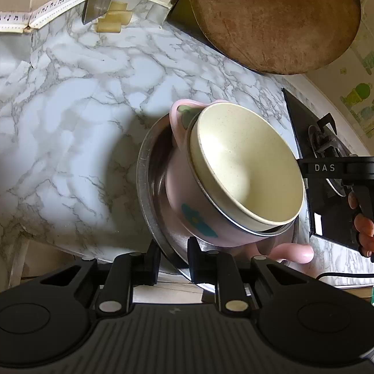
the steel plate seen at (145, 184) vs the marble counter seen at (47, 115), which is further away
marble counter
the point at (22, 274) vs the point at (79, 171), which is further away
point at (79, 171)
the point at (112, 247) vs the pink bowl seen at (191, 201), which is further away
point at (112, 247)
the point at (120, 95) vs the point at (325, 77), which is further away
point at (325, 77)
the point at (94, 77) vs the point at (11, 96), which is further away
point at (94, 77)
